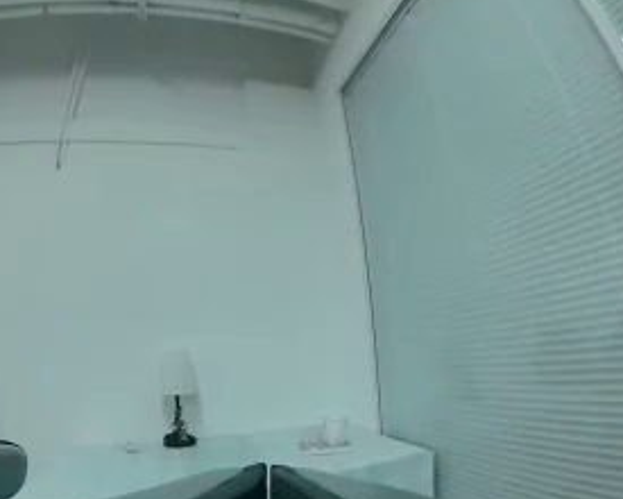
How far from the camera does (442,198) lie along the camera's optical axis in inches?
43.15

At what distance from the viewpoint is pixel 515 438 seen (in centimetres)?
74.6

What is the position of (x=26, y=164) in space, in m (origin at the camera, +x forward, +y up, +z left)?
(1.280, 0.443, 1.297)

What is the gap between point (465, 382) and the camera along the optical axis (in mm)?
931

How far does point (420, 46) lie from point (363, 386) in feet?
4.42

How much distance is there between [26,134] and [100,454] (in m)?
1.50

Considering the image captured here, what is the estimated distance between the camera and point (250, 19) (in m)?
1.60

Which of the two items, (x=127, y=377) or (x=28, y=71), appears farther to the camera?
(x=28, y=71)

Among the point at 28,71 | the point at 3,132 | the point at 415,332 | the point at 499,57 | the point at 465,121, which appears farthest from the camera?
the point at 28,71

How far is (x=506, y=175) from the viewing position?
34.67 inches

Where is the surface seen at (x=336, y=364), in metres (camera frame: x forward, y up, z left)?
(1.564, -0.539, -0.125)

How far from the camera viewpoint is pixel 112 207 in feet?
4.54

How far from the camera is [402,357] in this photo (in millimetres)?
1197

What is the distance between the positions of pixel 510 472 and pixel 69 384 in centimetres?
155.2

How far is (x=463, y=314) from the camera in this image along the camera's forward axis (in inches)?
38.34

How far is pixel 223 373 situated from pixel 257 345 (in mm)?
192

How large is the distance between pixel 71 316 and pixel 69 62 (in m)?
1.38

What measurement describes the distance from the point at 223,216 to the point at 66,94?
41.70 inches

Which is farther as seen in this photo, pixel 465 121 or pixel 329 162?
pixel 329 162

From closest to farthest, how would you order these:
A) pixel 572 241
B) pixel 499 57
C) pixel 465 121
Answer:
pixel 572 241 → pixel 499 57 → pixel 465 121

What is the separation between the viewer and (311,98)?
2012 mm

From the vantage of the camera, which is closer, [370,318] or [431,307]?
[431,307]

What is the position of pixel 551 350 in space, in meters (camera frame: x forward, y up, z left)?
(0.712, -0.218, -0.575)
